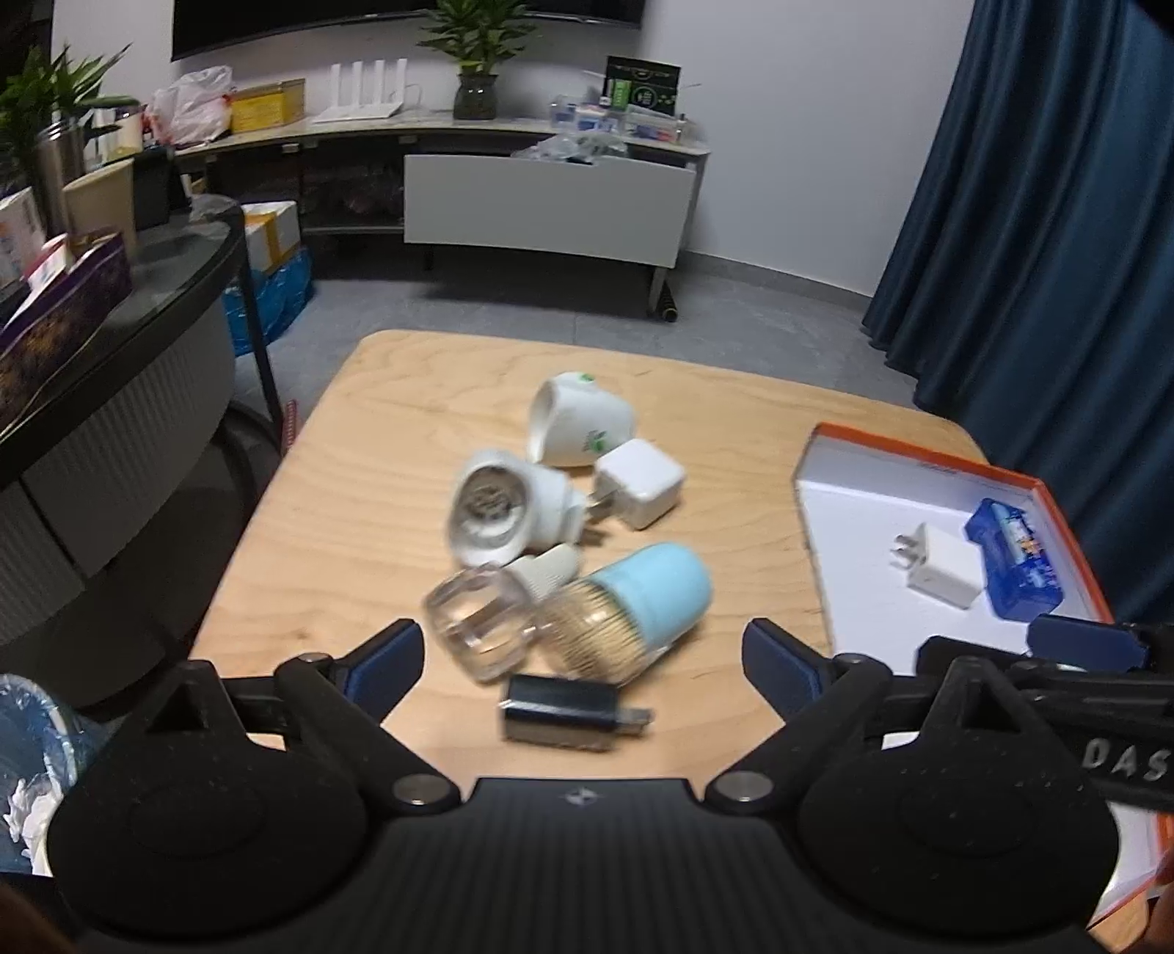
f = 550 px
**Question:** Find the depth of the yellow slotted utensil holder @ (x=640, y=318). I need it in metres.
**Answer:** I can't spot any yellow slotted utensil holder.

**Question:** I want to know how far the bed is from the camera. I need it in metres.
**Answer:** I can't find the bed in this picture.

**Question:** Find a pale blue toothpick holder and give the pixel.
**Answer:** (x=639, y=606)

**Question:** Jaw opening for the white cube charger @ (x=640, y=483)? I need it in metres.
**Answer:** ~0.048 meters

